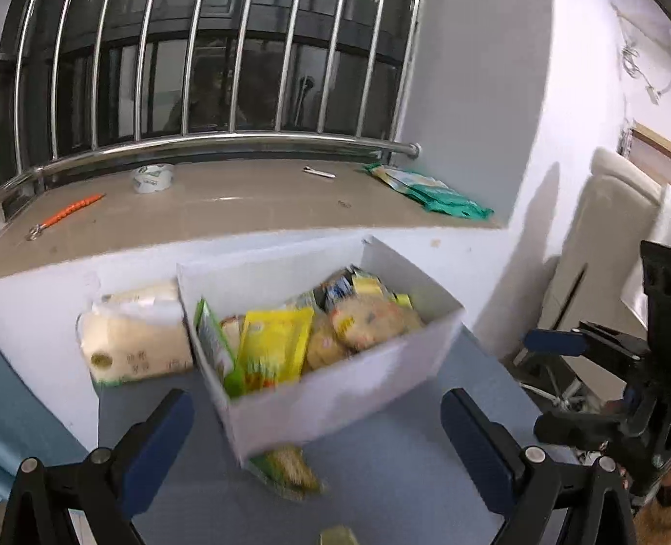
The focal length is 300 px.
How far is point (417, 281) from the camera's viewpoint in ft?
1.296

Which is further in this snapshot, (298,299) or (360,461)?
(298,299)

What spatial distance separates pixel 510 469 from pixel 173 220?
49.3cm

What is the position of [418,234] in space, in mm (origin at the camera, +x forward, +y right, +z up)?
(556, 158, 74)

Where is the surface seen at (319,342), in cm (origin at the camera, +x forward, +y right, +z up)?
(31.5, -1.7, -7.5)

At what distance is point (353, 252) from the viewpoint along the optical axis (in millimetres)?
464

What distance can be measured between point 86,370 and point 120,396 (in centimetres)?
20.8

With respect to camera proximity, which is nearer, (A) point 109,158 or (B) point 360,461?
(B) point 360,461

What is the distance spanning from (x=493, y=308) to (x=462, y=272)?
32.2 centimetres

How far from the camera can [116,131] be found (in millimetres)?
567

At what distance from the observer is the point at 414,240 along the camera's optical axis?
562mm

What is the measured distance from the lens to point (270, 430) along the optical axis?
0.222 m

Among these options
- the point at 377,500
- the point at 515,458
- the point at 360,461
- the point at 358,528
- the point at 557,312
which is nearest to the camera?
the point at 515,458

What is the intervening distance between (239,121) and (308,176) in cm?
25.9

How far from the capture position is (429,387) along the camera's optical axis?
1.208 feet

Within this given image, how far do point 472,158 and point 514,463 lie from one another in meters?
0.876

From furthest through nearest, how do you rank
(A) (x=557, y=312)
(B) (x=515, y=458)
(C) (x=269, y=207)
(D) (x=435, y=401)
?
(A) (x=557, y=312) > (C) (x=269, y=207) > (D) (x=435, y=401) > (B) (x=515, y=458)

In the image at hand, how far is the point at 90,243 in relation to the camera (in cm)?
33.3

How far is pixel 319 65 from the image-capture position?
2.360 ft

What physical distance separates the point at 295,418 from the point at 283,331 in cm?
11.4

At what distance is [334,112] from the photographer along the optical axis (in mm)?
819

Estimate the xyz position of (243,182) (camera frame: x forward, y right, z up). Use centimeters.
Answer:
(63.0, -20.2, 20.6)
